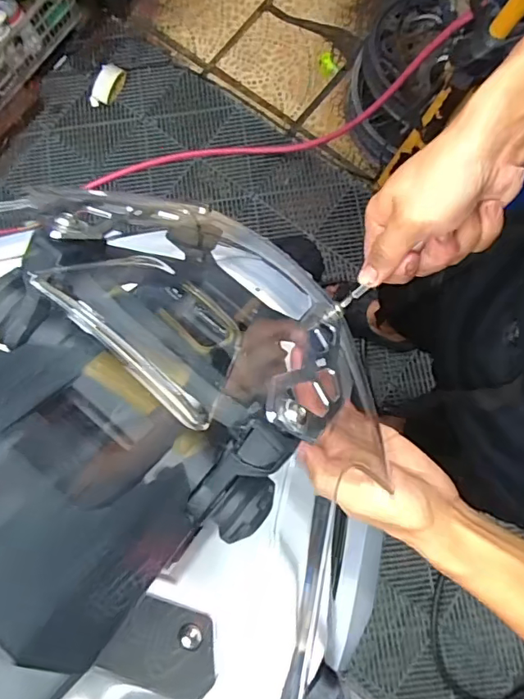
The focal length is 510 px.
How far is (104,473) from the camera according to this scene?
262mm

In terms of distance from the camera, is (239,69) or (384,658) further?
(239,69)

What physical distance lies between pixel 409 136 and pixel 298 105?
1.520 feet

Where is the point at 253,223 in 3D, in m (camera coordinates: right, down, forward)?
(-0.024, -0.348, 1.375)

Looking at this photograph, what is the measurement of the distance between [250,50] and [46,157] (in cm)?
66.9

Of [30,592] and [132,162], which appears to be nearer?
[30,592]

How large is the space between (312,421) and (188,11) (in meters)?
1.59

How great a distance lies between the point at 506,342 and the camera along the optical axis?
432mm

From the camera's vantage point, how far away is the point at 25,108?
1353mm

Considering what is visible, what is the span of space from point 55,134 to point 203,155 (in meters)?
0.42

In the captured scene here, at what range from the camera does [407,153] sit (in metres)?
1.15

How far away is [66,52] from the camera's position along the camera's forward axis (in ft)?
4.54

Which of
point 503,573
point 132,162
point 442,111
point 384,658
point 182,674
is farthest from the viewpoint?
point 132,162

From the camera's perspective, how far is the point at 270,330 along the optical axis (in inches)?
15.34

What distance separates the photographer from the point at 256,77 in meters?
1.43

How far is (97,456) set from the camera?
26.6cm

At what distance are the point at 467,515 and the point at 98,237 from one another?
30.8 cm

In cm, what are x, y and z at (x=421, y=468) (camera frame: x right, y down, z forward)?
(11.6, 8.5, 39.1)

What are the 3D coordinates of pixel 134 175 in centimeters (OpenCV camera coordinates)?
(-35.5, -48.8, 138.1)

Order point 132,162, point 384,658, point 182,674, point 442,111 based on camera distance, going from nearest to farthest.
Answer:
point 182,674 → point 442,111 → point 384,658 → point 132,162

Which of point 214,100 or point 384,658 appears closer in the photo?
point 384,658

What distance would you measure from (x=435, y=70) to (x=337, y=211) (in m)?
0.41

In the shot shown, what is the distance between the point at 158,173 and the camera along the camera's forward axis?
1383 millimetres
